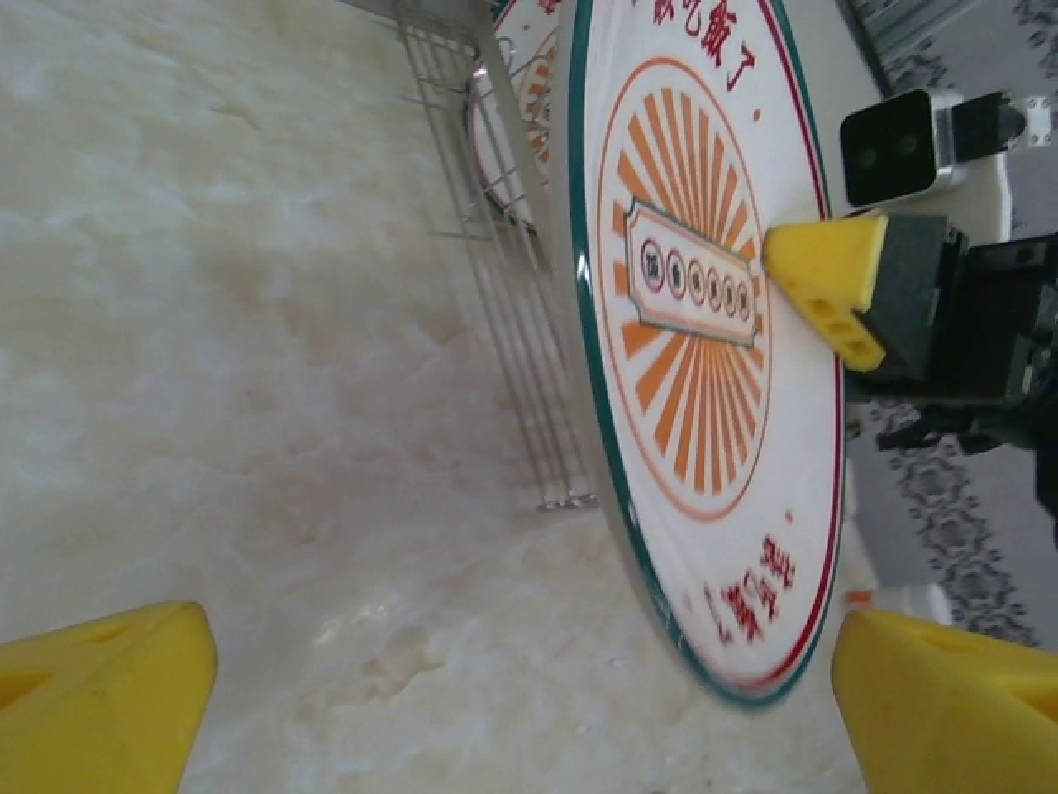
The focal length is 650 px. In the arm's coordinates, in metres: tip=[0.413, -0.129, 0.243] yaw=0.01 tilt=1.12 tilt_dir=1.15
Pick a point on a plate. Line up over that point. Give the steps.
Plate: pixel (711, 330)
Spot straight below the gripper: (124, 706)
Offset right in the image ≈ 0.074 m
Offset up in the image ≈ 0.091 m
Image right, in the arm's axes = (cos(yaw), sin(yaw)) = (cos(0.01), sin(0.01)) = (1.000, 0.010)
Image up, in the arm's axes = (-sin(yaw), cos(yaw)) = (-0.010, 1.000)
Move = offset right × image right + offset up × image up = 0.074 × (1.000, 0.010) + 0.091 × (-0.010, 1.000) = (0.073, 0.092) m
Target = tip + move = (0.413, -0.129) + (0.073, 0.092) = (0.486, -0.037) m
Distance to move = √(0.073² + 0.092²) = 0.117 m
Lined up before moving (within 0.02 m)? 0.117 ≥ 0.02, so no
